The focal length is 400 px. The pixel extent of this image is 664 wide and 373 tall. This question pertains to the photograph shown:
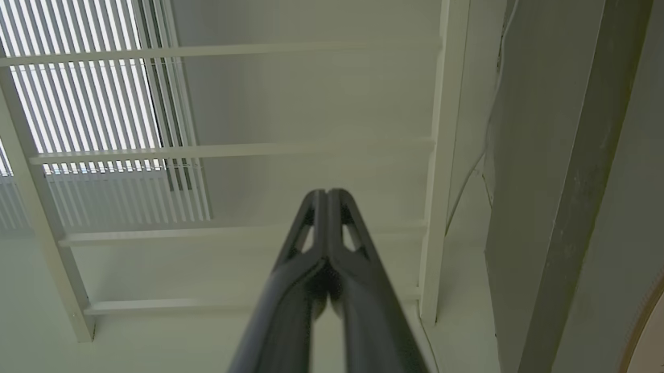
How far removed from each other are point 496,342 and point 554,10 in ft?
2.411

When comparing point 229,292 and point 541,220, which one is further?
point 229,292

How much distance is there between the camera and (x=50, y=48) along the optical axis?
79.1 centimetres

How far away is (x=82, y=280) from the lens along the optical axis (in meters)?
0.999

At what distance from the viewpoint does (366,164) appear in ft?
3.386

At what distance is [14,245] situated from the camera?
42.44 inches

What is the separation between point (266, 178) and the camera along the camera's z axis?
1.049 metres

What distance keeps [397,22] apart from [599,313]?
0.716m

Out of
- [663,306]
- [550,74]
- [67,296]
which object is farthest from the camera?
[67,296]

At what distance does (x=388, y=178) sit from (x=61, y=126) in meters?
0.805

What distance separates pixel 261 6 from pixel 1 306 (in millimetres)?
1045

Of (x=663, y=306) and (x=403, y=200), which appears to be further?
(x=403, y=200)

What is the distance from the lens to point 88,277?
39.63 inches

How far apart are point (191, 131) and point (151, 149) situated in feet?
0.438

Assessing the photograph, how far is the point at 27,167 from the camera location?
0.770 meters

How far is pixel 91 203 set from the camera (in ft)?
3.259

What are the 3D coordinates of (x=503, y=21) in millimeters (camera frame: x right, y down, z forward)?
(392, -377, 882)

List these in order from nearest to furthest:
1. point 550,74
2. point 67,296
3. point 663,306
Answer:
point 663,306, point 550,74, point 67,296

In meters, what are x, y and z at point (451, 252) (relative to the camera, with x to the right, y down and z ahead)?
(0.305, 0.168, 1.018)

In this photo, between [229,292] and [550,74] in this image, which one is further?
[229,292]

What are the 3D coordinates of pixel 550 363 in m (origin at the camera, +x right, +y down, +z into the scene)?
(0.459, 0.372, 0.844)

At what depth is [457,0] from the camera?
0.650 m
